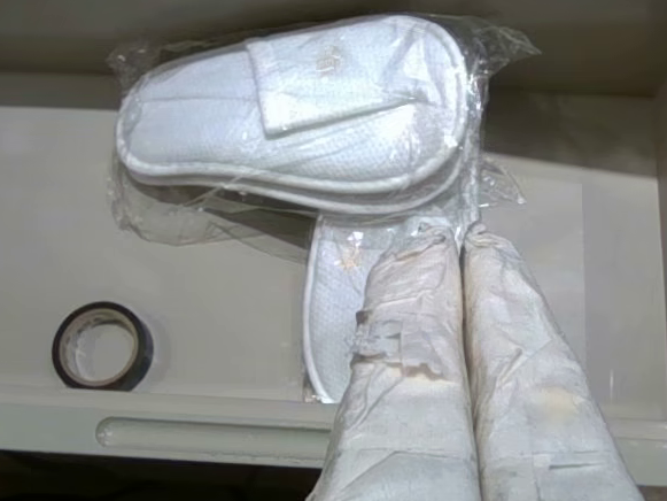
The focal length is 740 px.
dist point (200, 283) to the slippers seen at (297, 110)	0.131 meters
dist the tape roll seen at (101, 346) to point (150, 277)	0.054 meters
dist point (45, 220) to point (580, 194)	0.360 meters
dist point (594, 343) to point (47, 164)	0.387 meters
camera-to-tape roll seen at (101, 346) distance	0.484 meters
